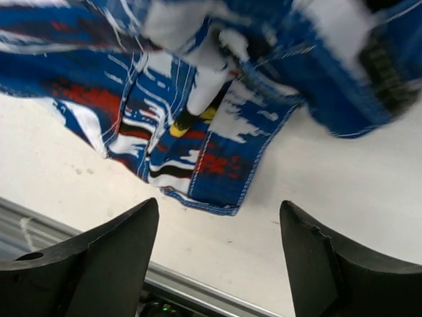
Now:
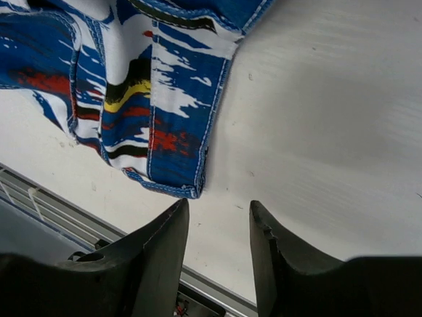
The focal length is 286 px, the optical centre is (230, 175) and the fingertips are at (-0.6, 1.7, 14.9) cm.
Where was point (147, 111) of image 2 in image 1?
[201, 135]
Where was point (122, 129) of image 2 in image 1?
[172, 150]
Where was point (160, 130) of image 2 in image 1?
[210, 154]
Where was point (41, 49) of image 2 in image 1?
[83, 62]
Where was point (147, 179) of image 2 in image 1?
[187, 198]
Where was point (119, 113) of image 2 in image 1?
[181, 137]
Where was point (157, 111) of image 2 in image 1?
[213, 136]
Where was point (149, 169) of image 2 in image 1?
[191, 189]
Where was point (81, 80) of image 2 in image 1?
[136, 99]
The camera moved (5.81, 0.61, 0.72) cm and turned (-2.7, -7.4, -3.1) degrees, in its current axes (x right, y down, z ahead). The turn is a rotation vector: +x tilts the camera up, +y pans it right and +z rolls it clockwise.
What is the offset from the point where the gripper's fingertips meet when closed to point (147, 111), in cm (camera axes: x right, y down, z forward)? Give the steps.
Same point in image 1: (201, 135)
Lens distortion: small
With the camera's turn undone = (201, 135) rotated by (2.7, 7.4, 3.1) degrees = (241, 121)
Shift in x = 241 − 147 = 94 px
Pixels from centre = 241 − 230 = 11 px
Depth = (focal length × move right − pixels from centre × move ahead) ÷ shift = (286 × 5.81 − 11 × 0.72) ÷ 94 = (1661.66 − 7.92) ÷ 94 = 1653.74 ÷ 94 = 17.6 cm
Right of the camera = (x − centre x) × depth ÷ focal length = (147 − 230) × 17.6 ÷ 286 = -5.1 cm
Down from the camera = (y − centre y) × depth ÷ focal length = (111 − 175) × 17.6 ÷ 286 = -3.9 cm
From the fingertips = (right, down, depth) − fingertips = (-5.1, -3.9, 17.6) − (-0.6, 1.7, 14.9) = (-4.5, -5.6, 2.7) cm
If I closed now, would that point be between the fingertips? no
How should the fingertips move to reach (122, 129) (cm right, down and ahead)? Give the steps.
Same point in image 1: (172, 150)
Lens distortion: small
With the camera's turn undone = (172, 150) rotated by (2.7, 7.4, 3.1) degrees = (211, 135)
Shift in x = 211 − 122 = 89 px
Pixels from centre = 211 − 230 = -19 px
Depth = (focal length × move right − pixels from centre × move ahead) ÷ shift = (286 × 5.81 − (-19) × 0.72) ÷ 89 = (1661.66 − (-13.68)) ÷ 89 = 1675.34 ÷ 89 = 18.8 cm
Right of the camera = (x − centre x) × depth ÷ focal length = (122 − 230) × 18.8 ÷ 286 = -7.1 cm
Down from the camera = (y − centre y) × depth ÷ focal length = (129 − 175) × 18.8 ÷ 286 = -3.0 cm
From the fingertips = (right, down, depth) − fingertips = (-7.1, -3.0, 18.8) − (-0.6, 1.7, 14.9) = (-6.5, -4.7, 3.9) cm
If I closed now, would that point be between the fingertips? no
